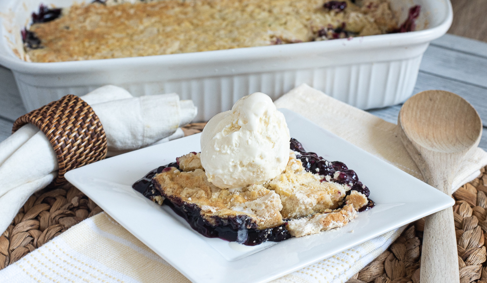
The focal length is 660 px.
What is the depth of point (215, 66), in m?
0.525
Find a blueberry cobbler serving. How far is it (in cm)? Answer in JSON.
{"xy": [256, 180], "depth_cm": 38.5}
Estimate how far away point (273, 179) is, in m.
0.393
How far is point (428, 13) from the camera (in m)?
0.580
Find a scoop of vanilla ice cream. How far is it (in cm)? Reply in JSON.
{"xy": [245, 143], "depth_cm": 37.5}
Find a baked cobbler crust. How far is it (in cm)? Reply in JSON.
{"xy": [264, 199], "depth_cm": 37.4}
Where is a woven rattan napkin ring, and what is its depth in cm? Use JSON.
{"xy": [69, 132], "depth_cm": 43.8}
